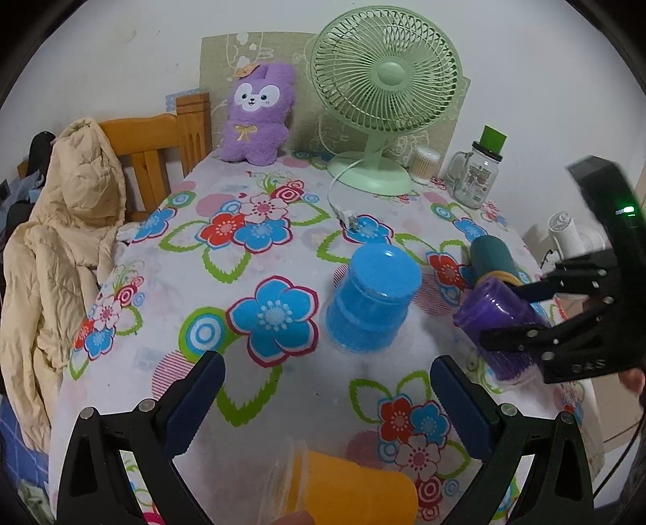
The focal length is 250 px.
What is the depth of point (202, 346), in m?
0.19
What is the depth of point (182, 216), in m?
0.30
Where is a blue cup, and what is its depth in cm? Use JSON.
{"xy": [370, 297], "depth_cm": 16.0}
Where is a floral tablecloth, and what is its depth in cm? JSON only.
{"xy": [242, 306], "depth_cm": 22.4}
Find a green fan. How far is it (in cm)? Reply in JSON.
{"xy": [382, 93], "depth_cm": 25.5}
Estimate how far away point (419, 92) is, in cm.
24.9
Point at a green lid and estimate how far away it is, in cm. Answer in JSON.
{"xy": [493, 139], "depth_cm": 34.8}
